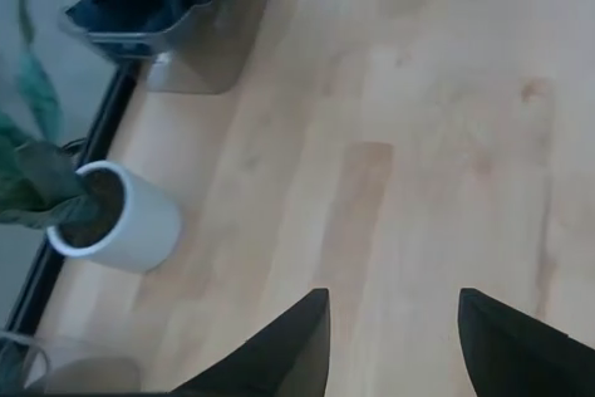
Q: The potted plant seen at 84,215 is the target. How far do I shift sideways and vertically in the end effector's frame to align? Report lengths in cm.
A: Go 25cm to the left and 5cm down.
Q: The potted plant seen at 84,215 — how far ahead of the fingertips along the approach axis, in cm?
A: Looks like 24cm.
